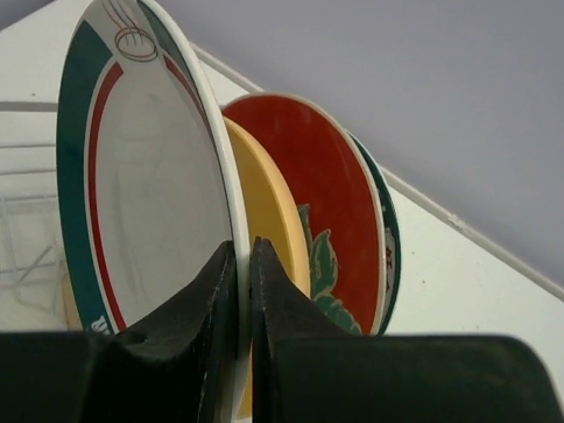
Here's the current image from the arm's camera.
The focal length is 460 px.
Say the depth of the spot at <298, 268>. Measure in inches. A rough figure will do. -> 9 in
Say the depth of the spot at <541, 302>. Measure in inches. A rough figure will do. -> 26 in
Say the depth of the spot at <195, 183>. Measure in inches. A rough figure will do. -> 7 in
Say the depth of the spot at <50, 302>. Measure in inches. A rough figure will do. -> 13 in
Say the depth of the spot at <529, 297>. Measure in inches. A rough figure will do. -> 25 in
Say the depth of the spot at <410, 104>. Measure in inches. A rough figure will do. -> 23 in
